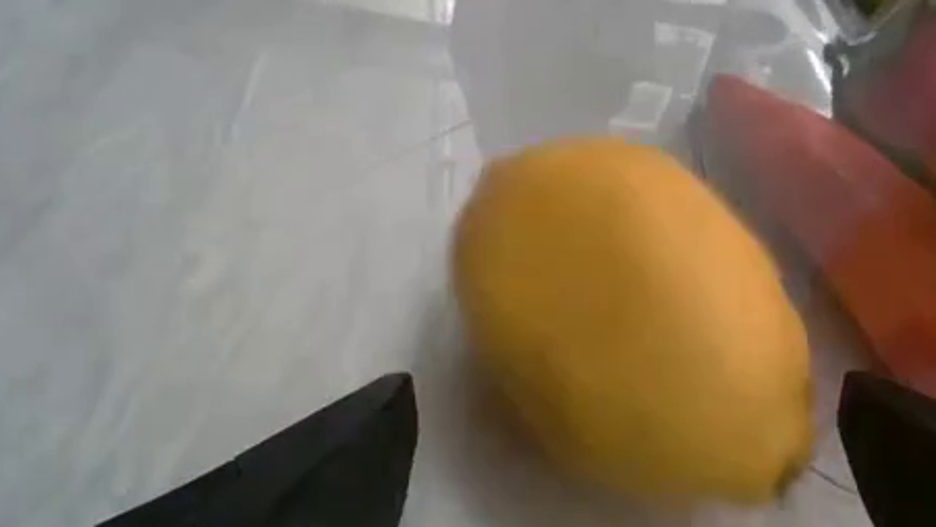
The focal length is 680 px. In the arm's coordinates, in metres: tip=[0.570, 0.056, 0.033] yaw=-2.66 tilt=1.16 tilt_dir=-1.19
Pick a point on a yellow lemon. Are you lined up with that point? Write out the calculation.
Yellow lemon: pixel (631, 318)
Going straight down, the gripper lands at: (626, 406)
Gap right in the picture: about -0.002 m
Gap up in the picture: about 0.010 m
Picture right, in the arm's axes = (cos(yaw), sin(yaw)) = (cos(-2.66), sin(-2.66)) = (-0.886, -0.463)
Picture up, in the arm's axes = (-sin(yaw), cos(yaw)) = (0.463, -0.886)
Move = gap right * picture right + gap up * picture up = -0.002 * (-0.886, -0.463) + 0.010 * (0.463, -0.886) = (0.006, -0.008) m
Target = tip + move = (0.570, 0.056) + (0.006, -0.008) = (0.576, 0.048) m
Distance to move = sqrt(0.006^2 + (-0.008)^2) = 0.010 m
Lined up (within 0.02 m)? 0.010 < 0.02, so yes
